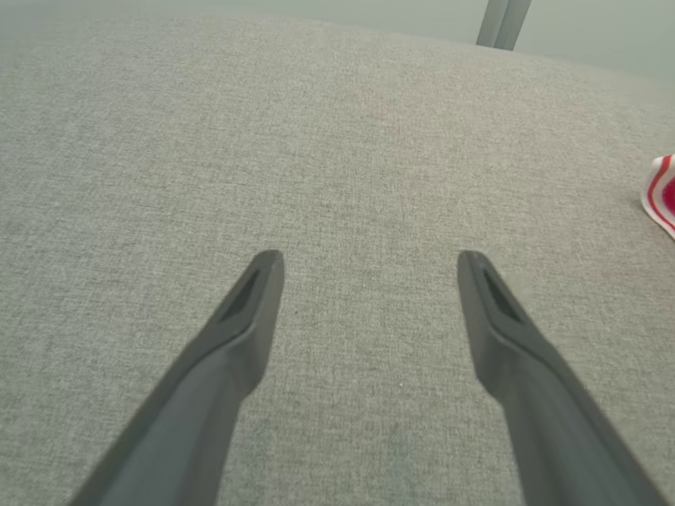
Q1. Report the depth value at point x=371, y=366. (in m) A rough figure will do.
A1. 0.17

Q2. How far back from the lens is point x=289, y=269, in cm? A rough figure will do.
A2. 19

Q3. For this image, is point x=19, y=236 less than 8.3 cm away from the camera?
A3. Nope.

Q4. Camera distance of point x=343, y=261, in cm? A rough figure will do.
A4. 19

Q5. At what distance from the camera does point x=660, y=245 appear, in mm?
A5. 218

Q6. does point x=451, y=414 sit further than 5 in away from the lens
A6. Yep.

